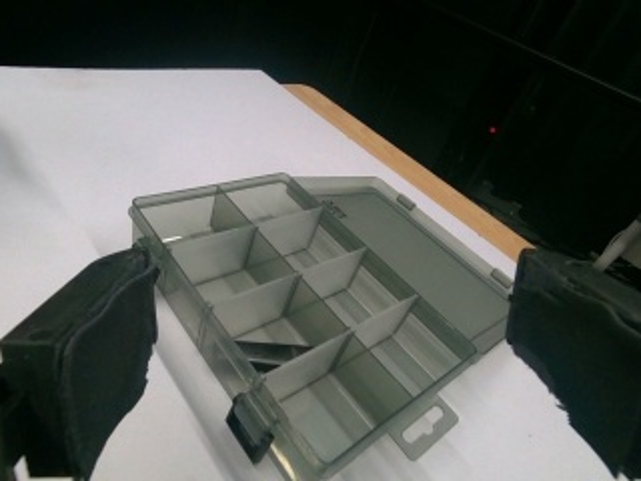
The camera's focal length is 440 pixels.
distance from camera to the surface at (591, 371)	2.9 in
lens-to-surface at (49, 247) distance	10.7 in
nearer to lens (the surface at (367, 151) / the surface at (29, 403))	the surface at (29, 403)
depth to the surface at (285, 249)	13.1 in
camera depth of the surface at (241, 191)	12.9 in
